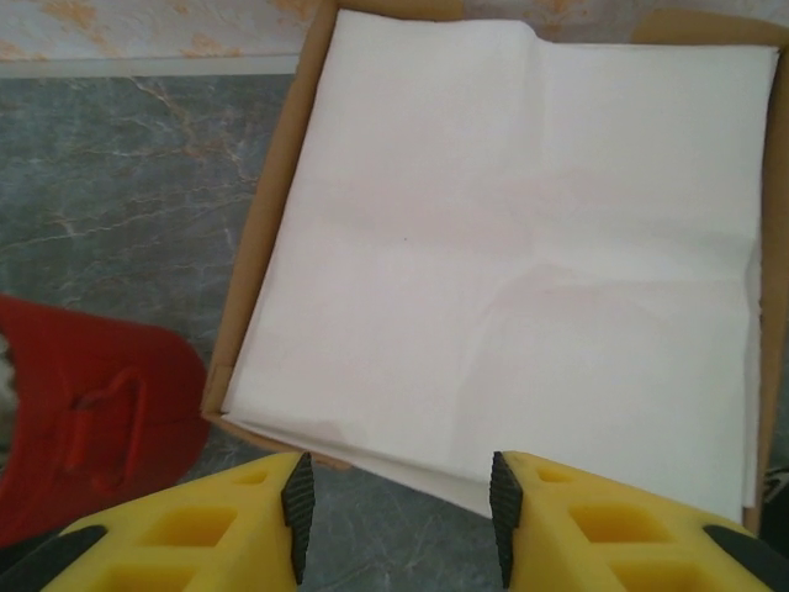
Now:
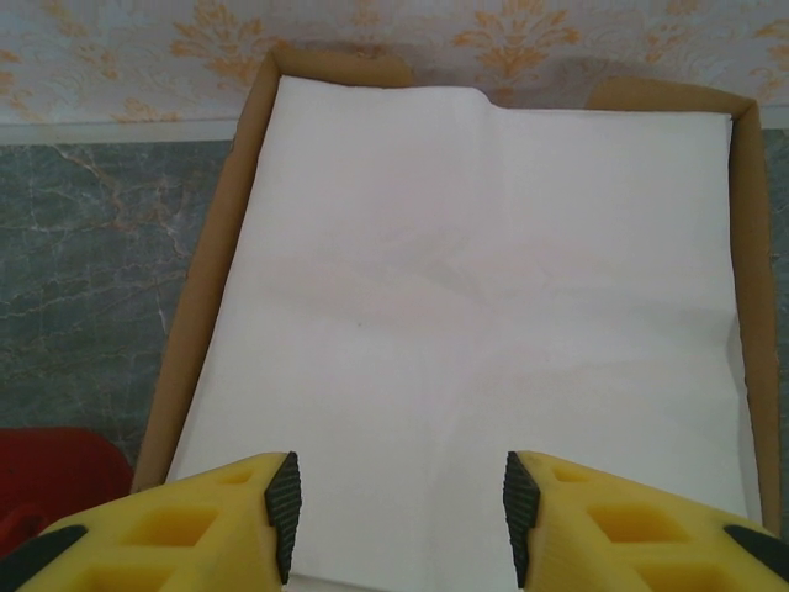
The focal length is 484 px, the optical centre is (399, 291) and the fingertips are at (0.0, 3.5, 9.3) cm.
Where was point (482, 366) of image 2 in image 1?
[513, 282]
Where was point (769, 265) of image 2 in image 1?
out of view
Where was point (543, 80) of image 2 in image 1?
[591, 16]
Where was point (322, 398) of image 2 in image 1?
[367, 309]
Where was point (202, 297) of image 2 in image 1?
[265, 220]
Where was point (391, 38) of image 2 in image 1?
out of view
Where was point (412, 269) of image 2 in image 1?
[454, 194]
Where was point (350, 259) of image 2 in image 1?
[398, 185]
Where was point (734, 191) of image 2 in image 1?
[771, 125]
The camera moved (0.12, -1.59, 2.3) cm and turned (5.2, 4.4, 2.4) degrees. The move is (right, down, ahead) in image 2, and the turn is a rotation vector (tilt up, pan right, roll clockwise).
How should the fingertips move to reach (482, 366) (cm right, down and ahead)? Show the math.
Match in image 1: (513, 282)
Lens distortion: small
With the camera's turn undone = (513, 282) rotated by (-5.2, -4.4, -2.4) degrees = (475, 322)
Disparity in y = 322 - 366 = -44 px
Pixels from centre = 322 - 291 = 31 px
Depth = (focal length * move down - pixels from centre * move ahead) / disparity = (484 * (-1.59) - 31 * 2.3) / (-44) = (-769.56 - 71.3) / (-44) = -840.86 / (-44) = 19.1 cm
Right of the camera = (x - centre x) * depth / focal length = (482 - 399) * 19.1 / 484 = 3.3 cm
Down from the camera = (y - centre y) * depth / focal length = (366 - 291) * 19.1 / 484 = 3.0 cm
Offset = (right, down, depth) - fingertips = (3.3, 3.0, 19.1) - (0.0, 3.5, 9.3) = (3.3, -0.5, 9.8) cm
Between the fingers? no
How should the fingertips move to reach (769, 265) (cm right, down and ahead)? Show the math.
Match in image 1: out of view, so can't triangulate
Depth by eye ~ 17.4 cm
Right of the camera ~ 13.5 cm
Down from the camera ~ -1.0 cm
Offset = (right, down, depth) - fingertips = (13.5, -1.0, 17.4) - (0.0, 3.5, 9.3) = (13.5, -4.5, 8.1) cm
Between the fingers? no
